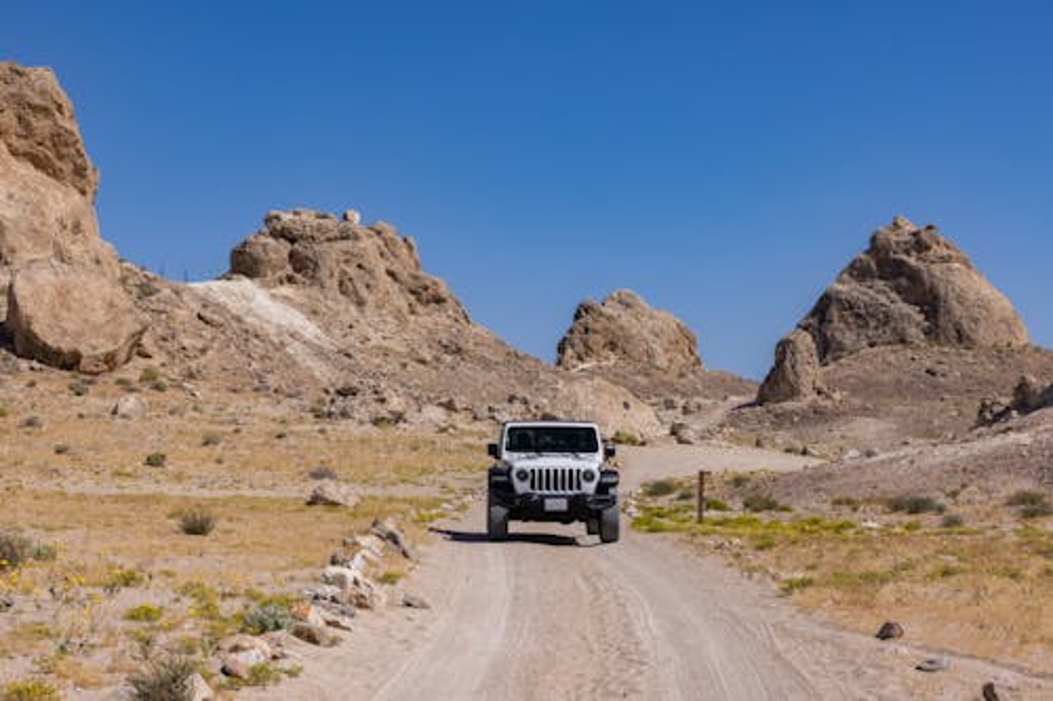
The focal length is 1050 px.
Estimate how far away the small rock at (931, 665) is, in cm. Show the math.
Endpoints: (915, 665), (949, 665)
True span ≈ 36.2 cm
Apparent span = 949 - 915 = 34 px
Distance from the camera = focal length * true span / apparent span = 1050 * 36.2 / 34 = 1117.9 cm
